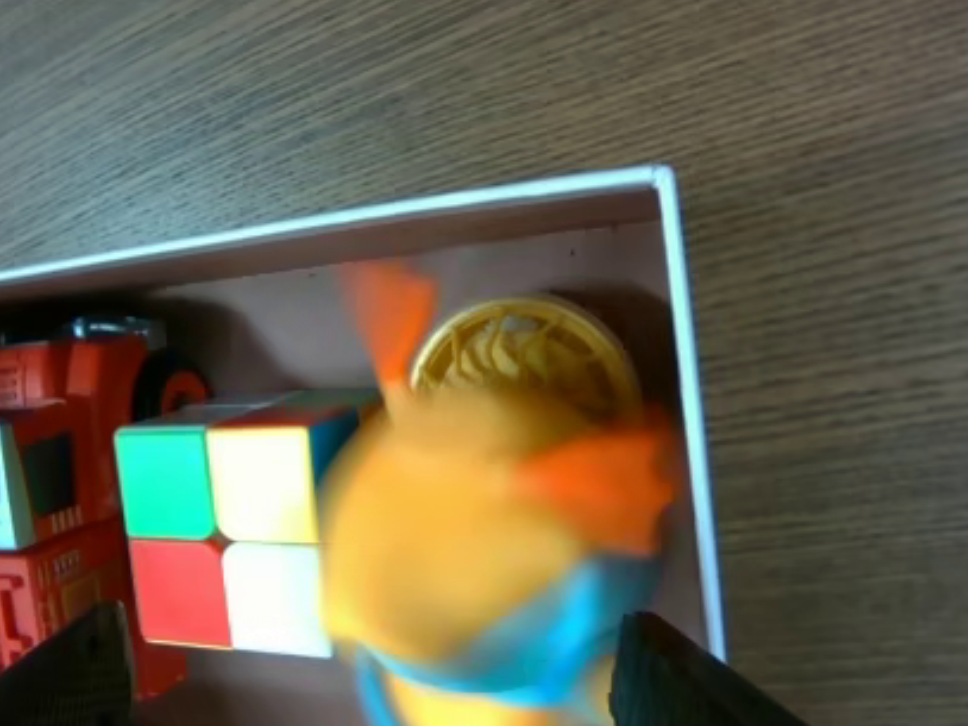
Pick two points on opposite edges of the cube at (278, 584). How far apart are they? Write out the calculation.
Actual size ≈ 2.3 cm
Edges: (278, 546), (278, 653)
Apparent size = 653 - 546 = 107 px
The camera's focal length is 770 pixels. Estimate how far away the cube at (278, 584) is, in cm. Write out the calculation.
Depth = focal length × actual size / apparent size = 770 × 2.3 / 107 = 16.6 cm
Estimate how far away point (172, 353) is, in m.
0.20
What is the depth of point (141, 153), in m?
0.22
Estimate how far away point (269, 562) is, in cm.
15.9
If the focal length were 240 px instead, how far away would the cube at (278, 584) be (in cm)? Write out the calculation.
Depth = focal length × actual size / apparent size = 240 × 2.3 / 107 = 5.2 cm
